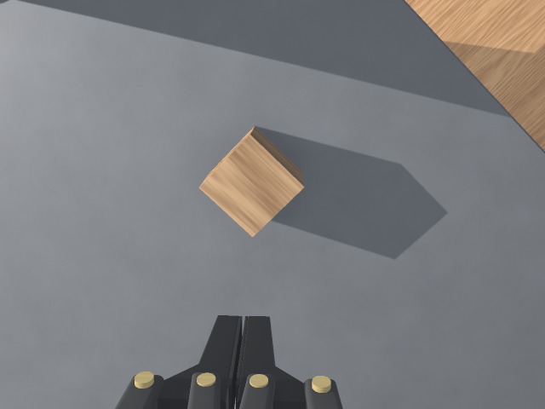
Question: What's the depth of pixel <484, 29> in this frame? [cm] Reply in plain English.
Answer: 111.5 centimetres.

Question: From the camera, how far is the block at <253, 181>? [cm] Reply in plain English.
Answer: 36.7 centimetres, roughly.

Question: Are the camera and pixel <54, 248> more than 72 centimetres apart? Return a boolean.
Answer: False

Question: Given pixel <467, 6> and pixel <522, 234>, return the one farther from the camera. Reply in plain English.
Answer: Probably pixel <467, 6>.

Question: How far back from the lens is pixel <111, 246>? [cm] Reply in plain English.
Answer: That's 44.6 centimetres.

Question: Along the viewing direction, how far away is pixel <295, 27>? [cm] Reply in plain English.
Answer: Maybe 39.1 centimetres.

